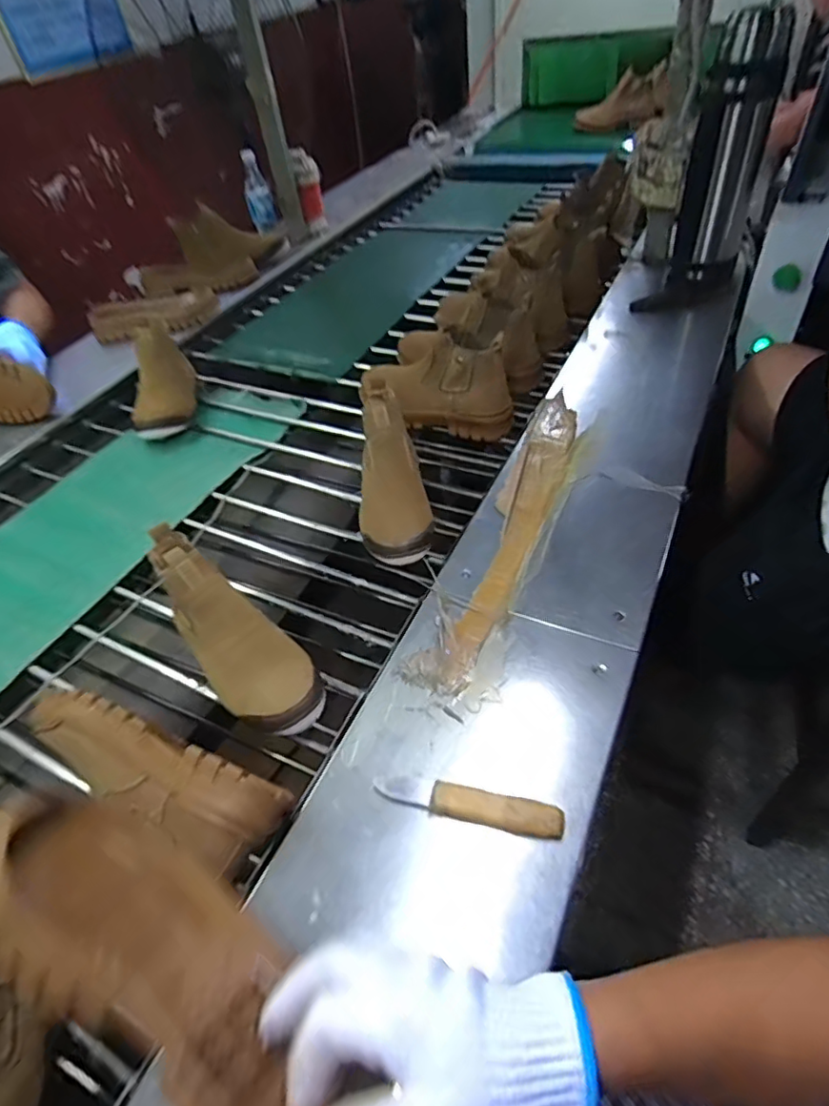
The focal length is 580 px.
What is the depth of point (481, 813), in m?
0.49
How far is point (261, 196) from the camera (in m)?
1.48
